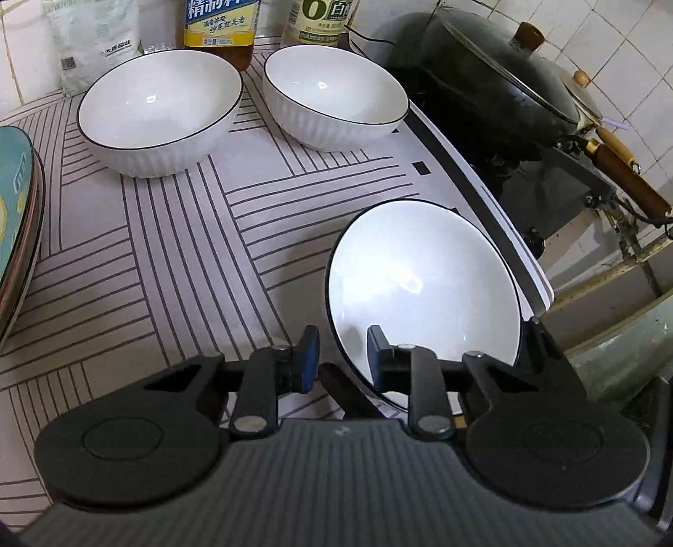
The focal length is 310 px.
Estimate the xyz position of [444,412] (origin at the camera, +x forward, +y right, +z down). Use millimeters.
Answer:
(64, 25, 34)

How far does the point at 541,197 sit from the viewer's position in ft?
1.391

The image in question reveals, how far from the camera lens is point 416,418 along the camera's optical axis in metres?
0.062

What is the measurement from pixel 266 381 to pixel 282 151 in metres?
0.201

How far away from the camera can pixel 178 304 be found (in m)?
0.165

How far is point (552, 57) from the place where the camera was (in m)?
0.598

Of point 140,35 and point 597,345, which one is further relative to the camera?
point 597,345

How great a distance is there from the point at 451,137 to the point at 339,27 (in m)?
0.195

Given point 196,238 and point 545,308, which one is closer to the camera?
point 196,238

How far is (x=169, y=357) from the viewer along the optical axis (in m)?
0.150

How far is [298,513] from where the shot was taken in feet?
0.125

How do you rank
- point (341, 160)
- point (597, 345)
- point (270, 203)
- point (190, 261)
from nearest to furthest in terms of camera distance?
point (190, 261) → point (270, 203) → point (341, 160) → point (597, 345)

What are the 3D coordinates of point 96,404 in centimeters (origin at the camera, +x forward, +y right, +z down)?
(5.6, -6.0, 3.5)

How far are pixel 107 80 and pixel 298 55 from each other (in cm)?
16.0

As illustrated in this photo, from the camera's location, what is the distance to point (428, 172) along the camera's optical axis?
280 millimetres

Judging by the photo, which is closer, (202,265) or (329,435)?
(329,435)

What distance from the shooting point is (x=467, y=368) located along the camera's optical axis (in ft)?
0.281

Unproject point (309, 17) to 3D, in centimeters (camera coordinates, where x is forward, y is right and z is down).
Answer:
(25.2, -2.9, -25.7)

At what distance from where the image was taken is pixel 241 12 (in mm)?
214

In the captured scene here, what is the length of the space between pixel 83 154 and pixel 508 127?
43.7cm

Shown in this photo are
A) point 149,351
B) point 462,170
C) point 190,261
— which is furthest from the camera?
point 462,170

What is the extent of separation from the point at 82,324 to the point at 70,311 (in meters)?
0.013
